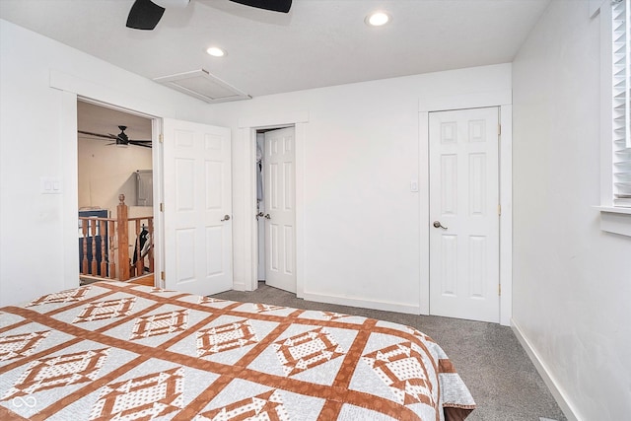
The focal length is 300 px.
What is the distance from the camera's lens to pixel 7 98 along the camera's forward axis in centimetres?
200

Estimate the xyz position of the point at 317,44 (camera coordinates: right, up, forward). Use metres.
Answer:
(0.02, 1.28, 2.31)

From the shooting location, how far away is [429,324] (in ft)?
8.79

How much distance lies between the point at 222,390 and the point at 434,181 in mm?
2599

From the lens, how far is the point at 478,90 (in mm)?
2686

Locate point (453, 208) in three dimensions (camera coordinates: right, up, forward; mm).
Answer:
(1291, 19, 2822)

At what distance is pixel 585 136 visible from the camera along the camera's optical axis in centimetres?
141

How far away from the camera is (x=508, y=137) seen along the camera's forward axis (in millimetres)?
2598

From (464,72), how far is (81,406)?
10.7 ft

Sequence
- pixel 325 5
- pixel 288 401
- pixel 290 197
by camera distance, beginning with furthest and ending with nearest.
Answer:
pixel 290 197 > pixel 325 5 > pixel 288 401

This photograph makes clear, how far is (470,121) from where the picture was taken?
8.98ft

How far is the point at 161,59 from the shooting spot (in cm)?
256

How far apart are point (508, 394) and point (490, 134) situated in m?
2.04

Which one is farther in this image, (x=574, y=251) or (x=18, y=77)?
(x=18, y=77)

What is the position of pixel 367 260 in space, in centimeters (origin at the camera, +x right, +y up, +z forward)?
(53, -52, 309)

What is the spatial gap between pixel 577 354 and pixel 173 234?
10.8 ft

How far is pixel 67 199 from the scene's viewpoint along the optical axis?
2.33m

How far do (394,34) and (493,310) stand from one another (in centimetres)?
247

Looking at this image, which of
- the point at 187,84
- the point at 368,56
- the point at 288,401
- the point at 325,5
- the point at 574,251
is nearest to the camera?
the point at 288,401

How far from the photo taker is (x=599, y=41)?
1.28 metres

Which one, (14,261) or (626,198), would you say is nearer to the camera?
(626,198)

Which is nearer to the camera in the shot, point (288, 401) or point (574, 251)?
point (288, 401)

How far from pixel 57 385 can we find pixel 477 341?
2573 mm
